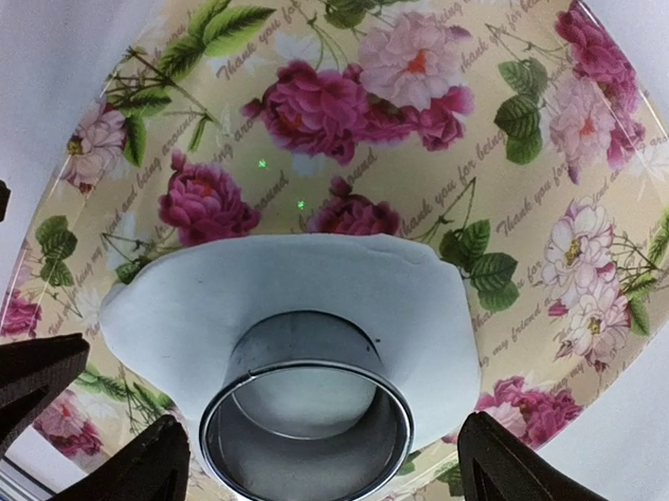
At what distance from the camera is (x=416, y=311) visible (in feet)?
0.38

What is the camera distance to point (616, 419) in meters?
0.14

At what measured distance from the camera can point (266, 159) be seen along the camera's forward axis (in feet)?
0.37

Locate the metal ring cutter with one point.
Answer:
[305, 421]

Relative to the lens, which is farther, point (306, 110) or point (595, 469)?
point (595, 469)

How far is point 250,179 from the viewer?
114mm

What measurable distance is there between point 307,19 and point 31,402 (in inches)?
5.38

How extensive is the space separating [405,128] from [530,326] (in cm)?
8.8

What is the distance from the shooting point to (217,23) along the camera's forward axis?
4.00 inches

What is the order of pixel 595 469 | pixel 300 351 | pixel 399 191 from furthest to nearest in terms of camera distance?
1. pixel 595 469
2. pixel 399 191
3. pixel 300 351

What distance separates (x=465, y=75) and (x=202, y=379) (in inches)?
5.53

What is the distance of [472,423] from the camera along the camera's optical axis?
0.09 metres

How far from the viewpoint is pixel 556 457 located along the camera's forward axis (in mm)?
148

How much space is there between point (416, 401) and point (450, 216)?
0.228ft

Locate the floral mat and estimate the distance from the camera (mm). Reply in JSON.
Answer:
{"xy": [345, 104], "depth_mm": 108}

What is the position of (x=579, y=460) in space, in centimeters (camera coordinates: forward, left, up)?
(15.0, -13.9, -11.8)

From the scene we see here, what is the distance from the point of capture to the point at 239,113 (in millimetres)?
109

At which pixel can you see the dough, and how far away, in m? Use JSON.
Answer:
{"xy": [313, 283], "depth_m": 0.116}

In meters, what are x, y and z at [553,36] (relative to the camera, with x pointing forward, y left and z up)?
(0.099, -0.078, 0.077)
